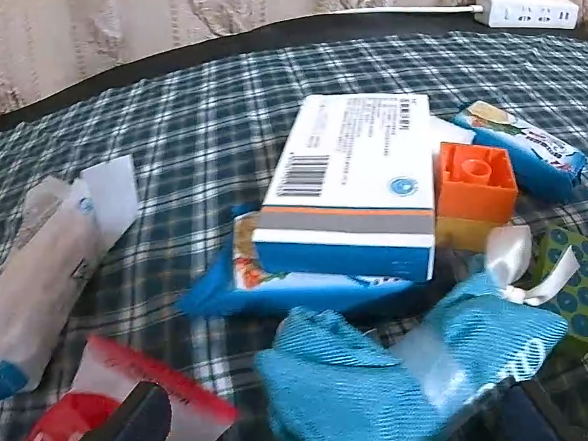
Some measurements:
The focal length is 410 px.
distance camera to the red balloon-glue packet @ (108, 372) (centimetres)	12.4
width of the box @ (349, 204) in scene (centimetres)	6.3
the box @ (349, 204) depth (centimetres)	14.6
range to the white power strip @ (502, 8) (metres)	0.411
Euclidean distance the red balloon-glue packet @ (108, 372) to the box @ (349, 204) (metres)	0.107
